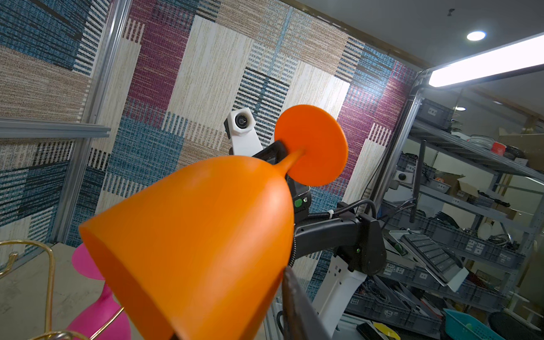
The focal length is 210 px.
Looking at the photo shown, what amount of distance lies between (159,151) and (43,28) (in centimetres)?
38.1

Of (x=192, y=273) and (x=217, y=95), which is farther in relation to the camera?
(x=217, y=95)

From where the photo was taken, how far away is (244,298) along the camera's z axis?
0.072m

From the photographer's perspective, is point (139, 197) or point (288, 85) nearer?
point (139, 197)

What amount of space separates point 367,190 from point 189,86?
0.737 meters

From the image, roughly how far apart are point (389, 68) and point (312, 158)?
772mm

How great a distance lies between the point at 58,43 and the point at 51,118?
181 mm

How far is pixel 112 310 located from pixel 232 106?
0.581 metres

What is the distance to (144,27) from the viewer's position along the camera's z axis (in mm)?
603

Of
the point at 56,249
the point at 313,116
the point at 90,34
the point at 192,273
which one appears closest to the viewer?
the point at 192,273

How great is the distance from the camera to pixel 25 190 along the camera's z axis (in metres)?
0.487

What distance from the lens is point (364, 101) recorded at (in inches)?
30.61

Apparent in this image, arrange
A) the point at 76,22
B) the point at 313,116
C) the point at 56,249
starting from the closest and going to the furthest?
the point at 313,116 → the point at 76,22 → the point at 56,249

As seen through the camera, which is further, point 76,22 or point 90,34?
point 90,34

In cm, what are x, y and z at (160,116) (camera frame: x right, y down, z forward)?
(-37.3, -16.7, 65.4)

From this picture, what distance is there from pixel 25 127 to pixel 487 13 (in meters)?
2.843

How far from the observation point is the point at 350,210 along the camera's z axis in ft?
1.645

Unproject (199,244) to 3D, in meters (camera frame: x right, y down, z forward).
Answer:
(-0.024, 0.023, 0.067)

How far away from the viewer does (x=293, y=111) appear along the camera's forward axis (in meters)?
0.190

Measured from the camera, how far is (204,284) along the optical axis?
62mm

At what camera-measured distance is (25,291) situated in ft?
1.490

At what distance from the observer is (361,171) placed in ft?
2.709

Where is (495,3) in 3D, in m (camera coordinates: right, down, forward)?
(1.675, -1.178, 1.706)
